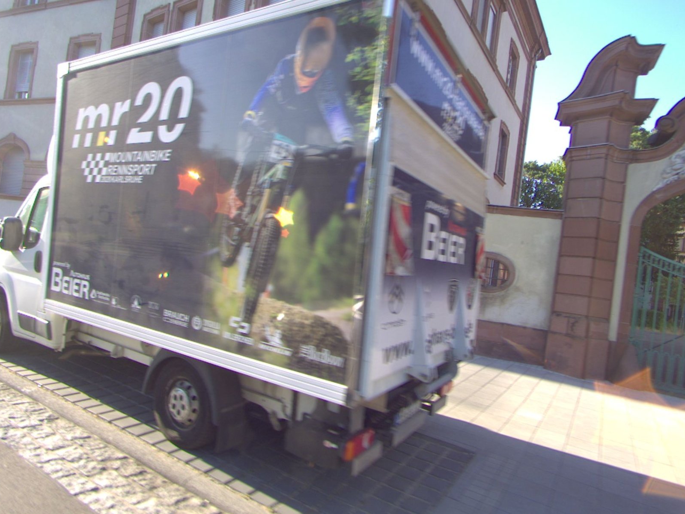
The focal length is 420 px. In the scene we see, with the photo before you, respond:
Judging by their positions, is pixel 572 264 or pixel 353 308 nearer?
pixel 353 308

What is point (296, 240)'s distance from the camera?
8.39 feet

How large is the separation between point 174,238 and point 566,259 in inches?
293

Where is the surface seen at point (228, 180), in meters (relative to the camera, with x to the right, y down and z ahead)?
(-0.76, -0.49, 2.85)

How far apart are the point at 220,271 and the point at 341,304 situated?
977 millimetres

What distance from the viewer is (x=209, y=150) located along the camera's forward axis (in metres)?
2.94

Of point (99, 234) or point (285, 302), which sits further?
point (99, 234)

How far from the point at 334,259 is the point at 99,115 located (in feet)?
8.86

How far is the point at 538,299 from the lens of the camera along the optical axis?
838cm

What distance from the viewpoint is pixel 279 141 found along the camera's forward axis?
2612 mm

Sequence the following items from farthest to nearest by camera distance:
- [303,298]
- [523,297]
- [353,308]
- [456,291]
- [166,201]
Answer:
1. [523,297]
2. [456,291]
3. [166,201]
4. [303,298]
5. [353,308]

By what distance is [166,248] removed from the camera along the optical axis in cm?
314

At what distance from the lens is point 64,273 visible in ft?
12.8

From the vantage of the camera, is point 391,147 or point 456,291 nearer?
point 391,147

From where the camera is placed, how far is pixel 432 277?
298 centimetres

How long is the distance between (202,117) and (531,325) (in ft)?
24.7

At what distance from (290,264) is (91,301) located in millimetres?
2146

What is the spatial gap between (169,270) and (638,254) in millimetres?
8259

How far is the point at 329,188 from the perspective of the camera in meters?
2.43

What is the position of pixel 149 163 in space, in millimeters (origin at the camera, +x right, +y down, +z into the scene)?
(-1483, -688, 3280)

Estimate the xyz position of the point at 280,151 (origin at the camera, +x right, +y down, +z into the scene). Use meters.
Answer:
(-0.38, -0.62, 2.62)

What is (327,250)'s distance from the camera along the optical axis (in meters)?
2.42

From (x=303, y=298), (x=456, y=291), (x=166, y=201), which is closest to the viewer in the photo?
(x=303, y=298)
